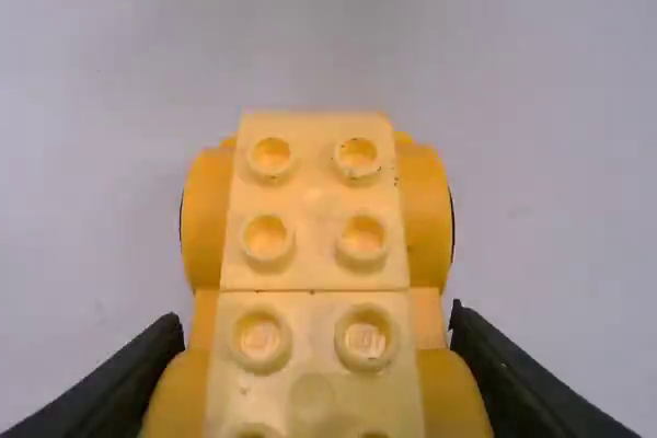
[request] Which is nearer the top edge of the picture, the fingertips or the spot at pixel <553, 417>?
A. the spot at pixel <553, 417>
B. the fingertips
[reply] B
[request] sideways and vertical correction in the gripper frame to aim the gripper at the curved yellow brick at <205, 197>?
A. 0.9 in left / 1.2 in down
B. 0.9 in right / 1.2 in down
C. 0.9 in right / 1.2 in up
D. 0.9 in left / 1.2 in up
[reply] D
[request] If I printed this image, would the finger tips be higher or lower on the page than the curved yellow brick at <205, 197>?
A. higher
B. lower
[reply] B
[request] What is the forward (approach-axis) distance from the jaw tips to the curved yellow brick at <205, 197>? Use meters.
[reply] 0.009 m
